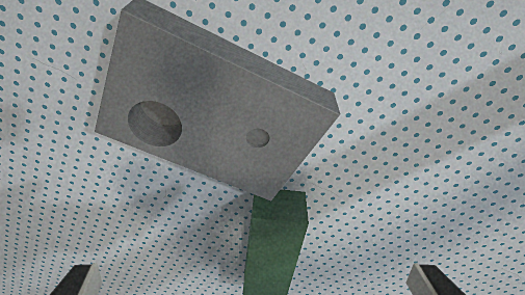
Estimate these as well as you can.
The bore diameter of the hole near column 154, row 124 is 0.039 meters.
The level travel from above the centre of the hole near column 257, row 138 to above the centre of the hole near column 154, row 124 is 0.073 meters.
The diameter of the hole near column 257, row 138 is 0.017 meters.
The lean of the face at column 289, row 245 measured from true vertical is 90°.
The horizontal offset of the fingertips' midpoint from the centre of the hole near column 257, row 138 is 0.033 meters.
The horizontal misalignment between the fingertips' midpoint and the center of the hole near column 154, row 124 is 0.080 meters.
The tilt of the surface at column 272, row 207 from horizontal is 90°.
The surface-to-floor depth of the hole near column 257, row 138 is 0.003 meters.
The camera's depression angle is 53°.
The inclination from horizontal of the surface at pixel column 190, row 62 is 0°.
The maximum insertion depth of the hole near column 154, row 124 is 0.028 meters.
